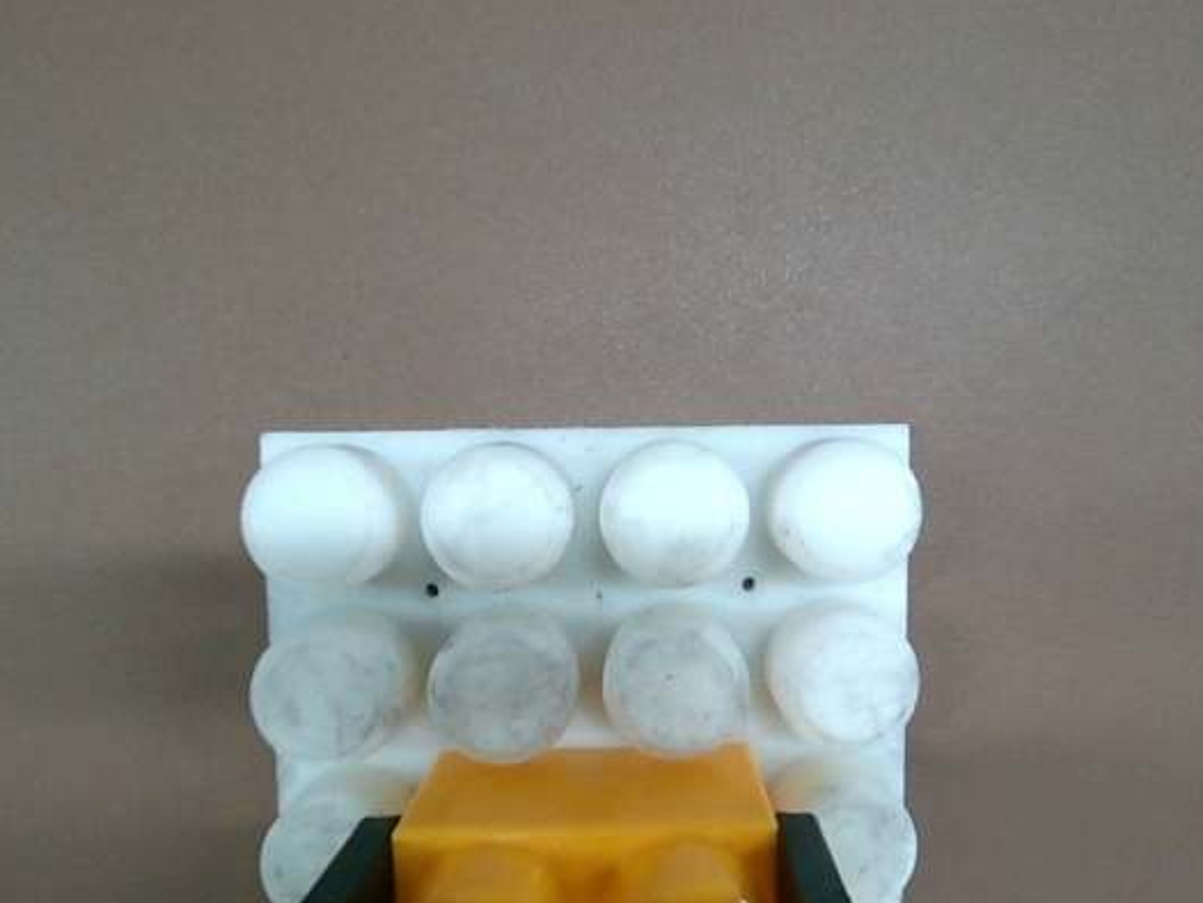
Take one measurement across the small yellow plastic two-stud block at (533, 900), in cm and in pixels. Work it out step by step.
True size ≈ 6.0 cm
Endpoints: (397, 900), (777, 900)
Apparent size = 777 − 397 = 380 px
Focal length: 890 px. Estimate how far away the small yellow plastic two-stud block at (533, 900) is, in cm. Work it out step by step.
Distance = focal length × true size ÷ apparent size = 890 × 6.0 ÷ 380 = 14.1 cm
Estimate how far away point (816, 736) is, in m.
0.164
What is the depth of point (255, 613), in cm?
18.1
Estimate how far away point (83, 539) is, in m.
0.178
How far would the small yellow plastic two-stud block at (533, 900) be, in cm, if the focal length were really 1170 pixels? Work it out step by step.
Distance = focal length × true size ÷ apparent size = 1170 × 6.0 ÷ 380 = 18.5 cm
